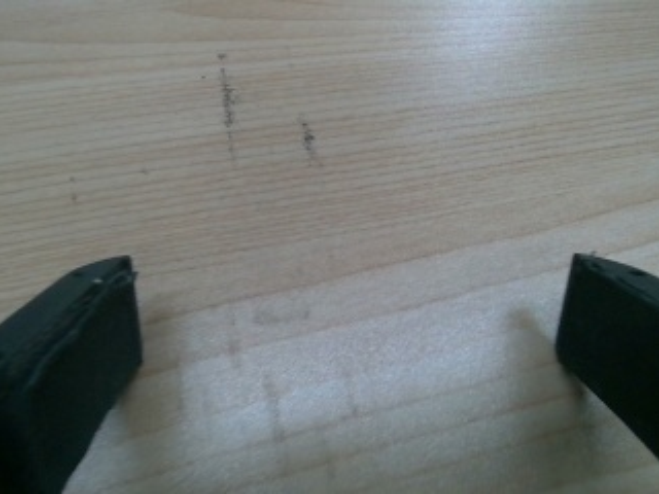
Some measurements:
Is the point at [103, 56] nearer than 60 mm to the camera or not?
no
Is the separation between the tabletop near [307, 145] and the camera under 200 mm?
yes
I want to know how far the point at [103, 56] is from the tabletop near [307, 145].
73 mm
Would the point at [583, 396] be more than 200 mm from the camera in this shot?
no
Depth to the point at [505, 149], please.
125 mm
